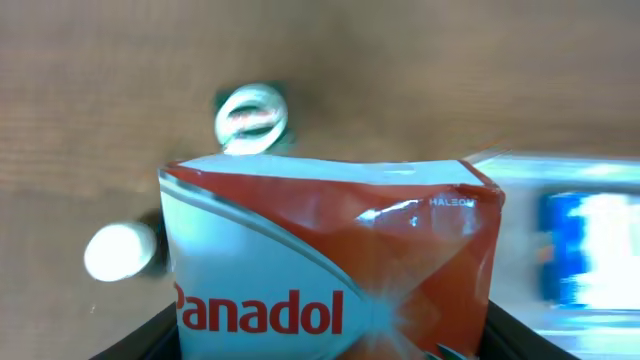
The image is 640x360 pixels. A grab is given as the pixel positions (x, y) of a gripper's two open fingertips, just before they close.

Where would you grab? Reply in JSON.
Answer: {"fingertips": [[133, 206], [145, 289]]}

